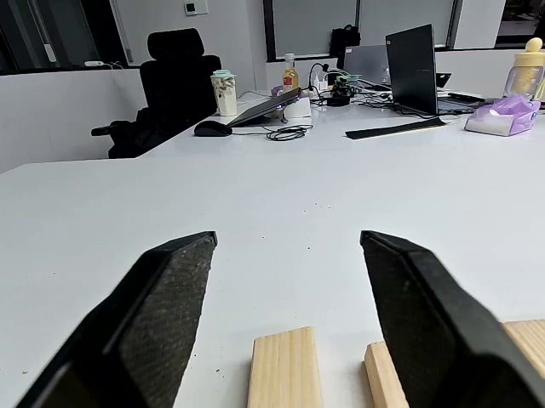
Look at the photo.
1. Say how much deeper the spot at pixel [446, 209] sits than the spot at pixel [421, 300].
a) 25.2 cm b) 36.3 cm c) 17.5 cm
a
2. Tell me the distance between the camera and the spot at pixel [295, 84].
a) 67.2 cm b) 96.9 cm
b
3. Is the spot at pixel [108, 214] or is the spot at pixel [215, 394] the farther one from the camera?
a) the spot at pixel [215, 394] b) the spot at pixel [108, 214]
b
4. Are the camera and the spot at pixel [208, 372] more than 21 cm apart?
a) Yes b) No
b
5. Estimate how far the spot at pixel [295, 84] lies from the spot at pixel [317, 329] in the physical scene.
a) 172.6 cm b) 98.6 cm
b
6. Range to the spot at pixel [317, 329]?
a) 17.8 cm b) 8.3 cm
a
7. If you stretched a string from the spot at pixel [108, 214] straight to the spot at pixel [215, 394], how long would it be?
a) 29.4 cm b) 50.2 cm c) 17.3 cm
a
